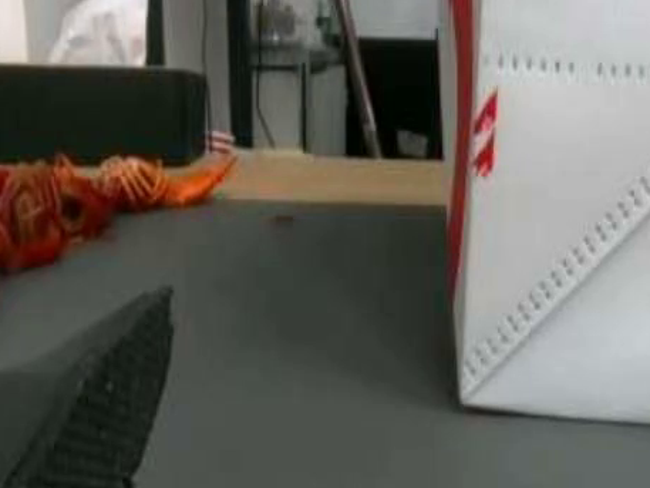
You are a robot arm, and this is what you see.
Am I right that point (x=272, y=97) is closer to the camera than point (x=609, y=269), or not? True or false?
False
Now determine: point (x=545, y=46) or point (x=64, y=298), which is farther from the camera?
Point (x=64, y=298)
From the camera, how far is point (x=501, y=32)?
22.3 centimetres
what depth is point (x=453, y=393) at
26.4 centimetres
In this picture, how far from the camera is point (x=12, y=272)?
40.6 centimetres
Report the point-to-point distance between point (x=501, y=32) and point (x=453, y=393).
10.5 centimetres
